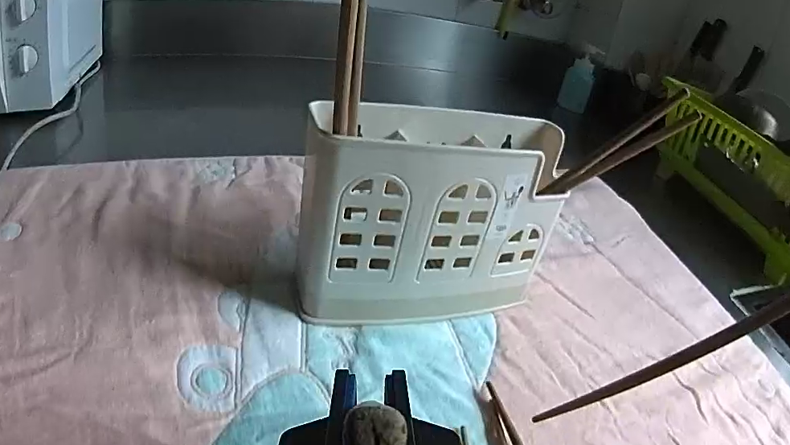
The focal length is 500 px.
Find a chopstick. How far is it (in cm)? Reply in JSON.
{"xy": [375, 436], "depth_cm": 9.2}
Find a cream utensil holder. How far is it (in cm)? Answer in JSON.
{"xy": [426, 239], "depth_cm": 32.8}
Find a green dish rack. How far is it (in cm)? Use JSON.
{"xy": [763, 175], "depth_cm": 58.9}
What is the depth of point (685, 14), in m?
0.965
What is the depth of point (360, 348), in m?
0.340
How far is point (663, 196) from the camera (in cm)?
73.1
